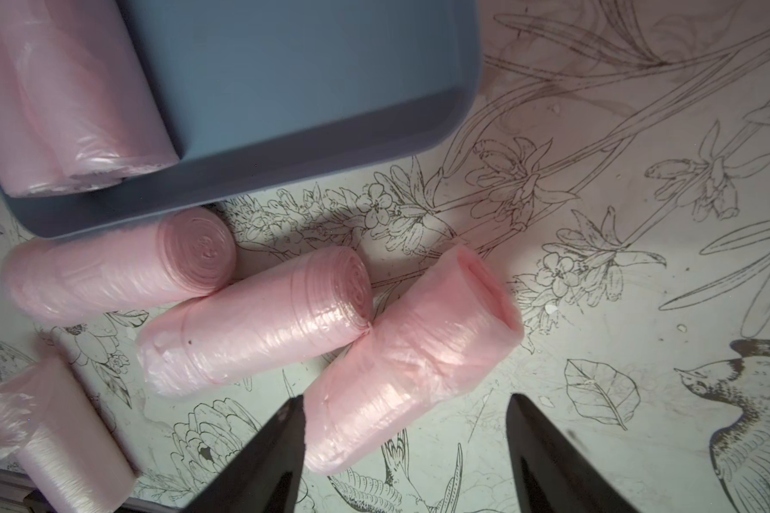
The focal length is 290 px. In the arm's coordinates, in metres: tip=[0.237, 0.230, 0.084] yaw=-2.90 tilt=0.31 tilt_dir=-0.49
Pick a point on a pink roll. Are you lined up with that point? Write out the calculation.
Pink roll: pixel (440, 338)
Where the gripper would land: (425, 360)
Offset right in the image ~ 0.006 m
Offset up in the image ~ 0.009 m
Image right, in the arm's axes = (cos(yaw), sin(yaw)) = (cos(-2.90), sin(-2.90)) = (-0.971, -0.239)
Image up, in the arm's axes = (-sin(yaw), cos(yaw)) = (0.239, -0.971)
Move = offset right * image right + offset up * image up = 0.006 * (-0.971, -0.239) + 0.009 * (0.239, -0.971) = (-0.004, -0.010) m
Target = tip + move = (0.237, 0.230) + (-0.004, -0.010) = (0.233, 0.220) m
Length of the move = sqrt((-0.004)**2 + (-0.010)**2) = 0.011 m
Lined up (within 0.02 m)? 0.011 < 0.02, so yes
